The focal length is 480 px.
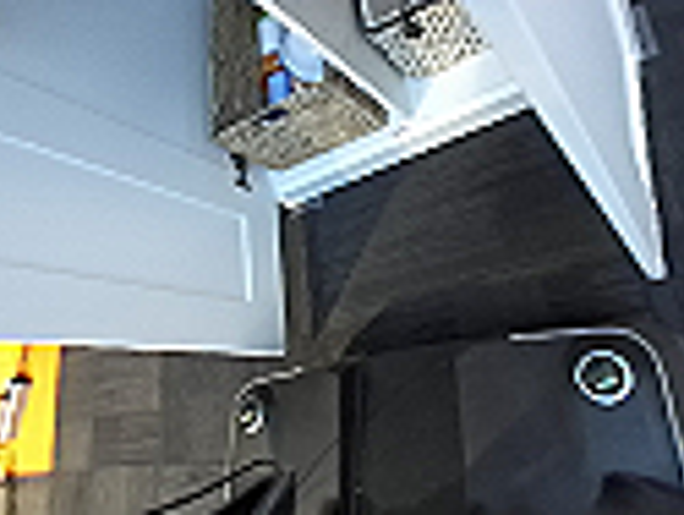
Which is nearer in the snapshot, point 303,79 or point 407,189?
point 303,79

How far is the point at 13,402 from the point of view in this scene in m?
1.806

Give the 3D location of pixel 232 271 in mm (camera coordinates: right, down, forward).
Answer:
(-218, 28, 975)

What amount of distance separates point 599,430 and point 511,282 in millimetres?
394

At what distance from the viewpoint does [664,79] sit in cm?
75.8

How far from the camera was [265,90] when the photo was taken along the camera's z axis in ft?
3.033

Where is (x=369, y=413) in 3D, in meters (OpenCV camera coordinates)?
(0.042, 0.233, 0.711)

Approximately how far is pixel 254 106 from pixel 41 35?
347mm

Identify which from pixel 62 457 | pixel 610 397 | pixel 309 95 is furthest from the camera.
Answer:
pixel 62 457

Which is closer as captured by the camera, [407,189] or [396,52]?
[396,52]

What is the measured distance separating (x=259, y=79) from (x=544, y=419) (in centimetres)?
77.3

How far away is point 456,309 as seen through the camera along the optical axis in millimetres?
910

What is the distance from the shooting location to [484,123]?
93.4 cm

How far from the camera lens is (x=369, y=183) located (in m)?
1.095

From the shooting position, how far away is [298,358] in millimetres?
1123

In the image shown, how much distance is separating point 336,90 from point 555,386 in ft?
1.983

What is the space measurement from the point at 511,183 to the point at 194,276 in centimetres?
62.1

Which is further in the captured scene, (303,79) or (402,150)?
(402,150)

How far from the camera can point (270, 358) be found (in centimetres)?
114.7

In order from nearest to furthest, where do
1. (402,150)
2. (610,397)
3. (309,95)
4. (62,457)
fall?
1. (610,397)
2. (309,95)
3. (402,150)
4. (62,457)

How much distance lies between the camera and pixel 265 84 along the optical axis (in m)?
0.927

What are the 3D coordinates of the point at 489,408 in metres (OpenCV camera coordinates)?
(0.180, 0.183, 0.569)

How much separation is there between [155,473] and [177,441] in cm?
12.3
